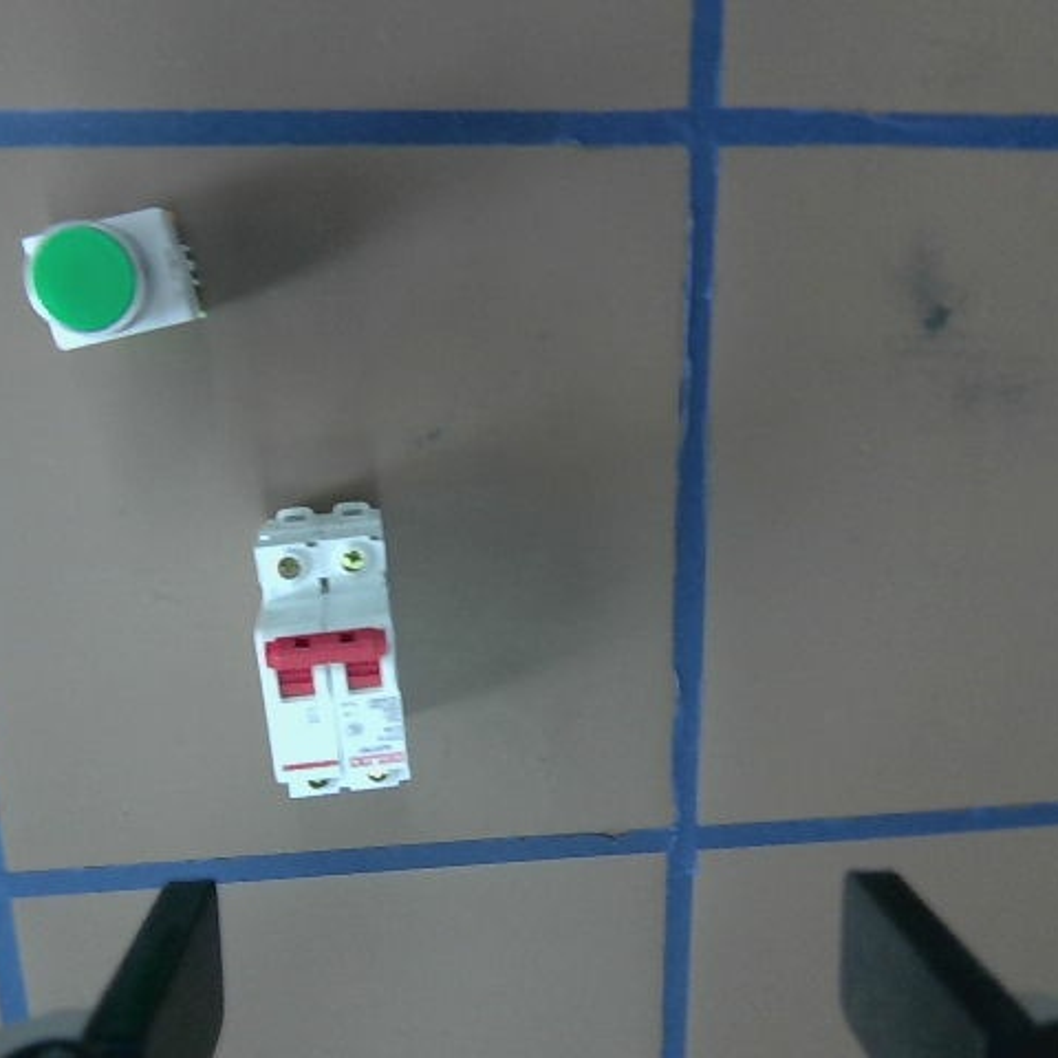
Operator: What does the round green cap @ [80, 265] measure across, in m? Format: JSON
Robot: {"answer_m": 0.025}
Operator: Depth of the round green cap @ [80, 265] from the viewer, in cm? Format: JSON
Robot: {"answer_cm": 24.2}
